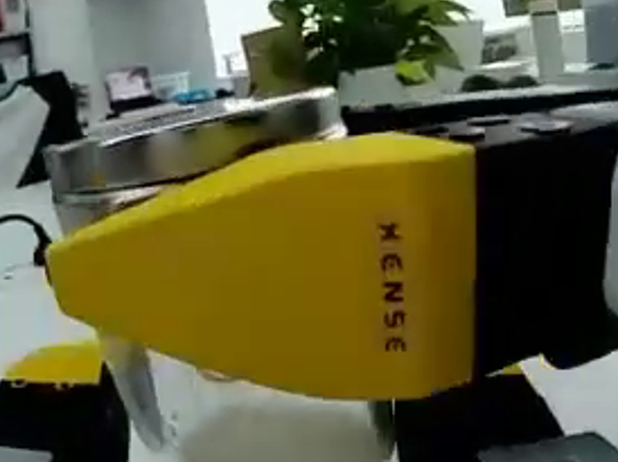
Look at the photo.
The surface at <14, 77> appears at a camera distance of 154in.
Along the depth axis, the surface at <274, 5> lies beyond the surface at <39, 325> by 22in.
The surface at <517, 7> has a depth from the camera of 56in.
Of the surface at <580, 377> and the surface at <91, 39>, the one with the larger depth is the surface at <91, 39>.
